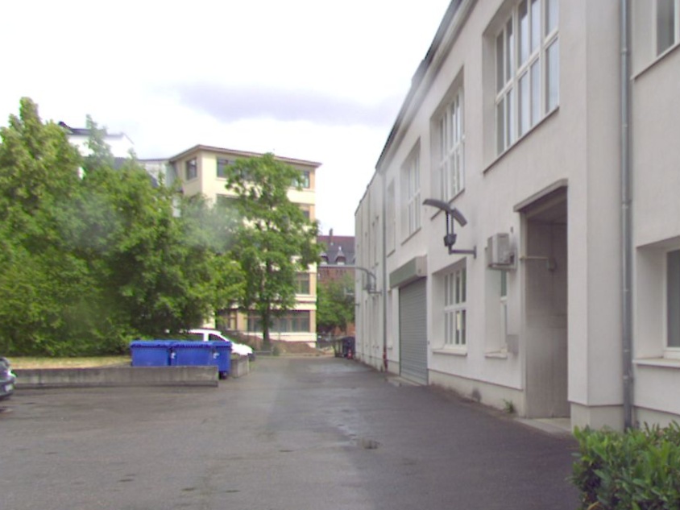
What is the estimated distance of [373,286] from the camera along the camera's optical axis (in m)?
37.8

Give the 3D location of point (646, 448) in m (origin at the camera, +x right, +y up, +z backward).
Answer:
(3.79, -2.32, -9.41)

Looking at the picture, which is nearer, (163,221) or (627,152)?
(627,152)

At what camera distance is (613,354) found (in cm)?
1005

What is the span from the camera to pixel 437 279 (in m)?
22.6

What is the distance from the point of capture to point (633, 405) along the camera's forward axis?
32.3ft

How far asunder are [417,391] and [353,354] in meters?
32.4

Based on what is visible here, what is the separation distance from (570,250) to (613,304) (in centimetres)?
110

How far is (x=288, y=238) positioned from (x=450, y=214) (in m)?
45.0

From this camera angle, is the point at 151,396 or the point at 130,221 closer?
the point at 151,396

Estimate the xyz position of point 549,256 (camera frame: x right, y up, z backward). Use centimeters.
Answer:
(351, -1, -1319)

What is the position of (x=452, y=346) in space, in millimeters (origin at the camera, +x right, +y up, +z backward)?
(3064, -2403, -21558)

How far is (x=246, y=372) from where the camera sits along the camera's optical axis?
34912mm

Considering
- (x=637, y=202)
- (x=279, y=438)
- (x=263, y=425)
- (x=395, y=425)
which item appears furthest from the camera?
(x=263, y=425)

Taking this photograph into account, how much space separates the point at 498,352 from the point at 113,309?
1921 centimetres

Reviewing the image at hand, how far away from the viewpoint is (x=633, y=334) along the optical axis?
9933mm

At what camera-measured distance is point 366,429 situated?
13.1 metres

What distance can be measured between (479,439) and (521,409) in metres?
2.53

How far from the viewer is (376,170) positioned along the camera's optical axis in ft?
114

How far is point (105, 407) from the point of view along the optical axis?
1881cm

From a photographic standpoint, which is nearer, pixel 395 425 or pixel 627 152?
pixel 627 152

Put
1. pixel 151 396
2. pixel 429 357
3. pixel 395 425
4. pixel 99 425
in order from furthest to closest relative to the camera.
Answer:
pixel 429 357
pixel 151 396
pixel 99 425
pixel 395 425

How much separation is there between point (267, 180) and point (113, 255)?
30.8 m
